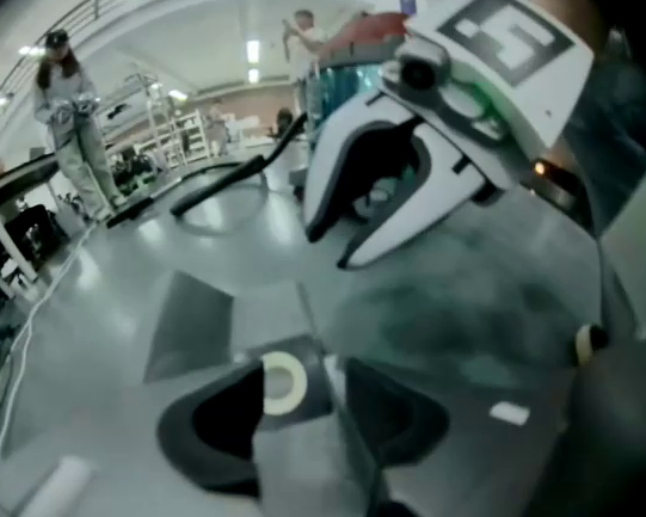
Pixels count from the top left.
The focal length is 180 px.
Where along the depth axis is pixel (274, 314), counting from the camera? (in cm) 22
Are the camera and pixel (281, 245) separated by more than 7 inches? yes
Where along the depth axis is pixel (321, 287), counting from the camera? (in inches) 10
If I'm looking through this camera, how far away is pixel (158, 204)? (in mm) 669
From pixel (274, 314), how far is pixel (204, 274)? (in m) 0.18
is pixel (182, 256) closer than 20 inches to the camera yes
